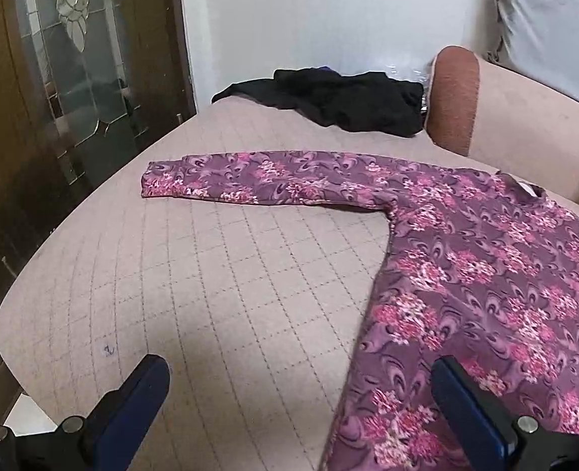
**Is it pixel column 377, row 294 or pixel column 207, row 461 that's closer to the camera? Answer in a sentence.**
Pixel column 207, row 461 sits closer.

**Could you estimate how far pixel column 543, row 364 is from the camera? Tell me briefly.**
0.197 metres from the camera.

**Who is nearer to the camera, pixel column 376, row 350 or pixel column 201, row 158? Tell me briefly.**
pixel column 376, row 350

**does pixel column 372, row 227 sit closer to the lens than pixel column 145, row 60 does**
Yes

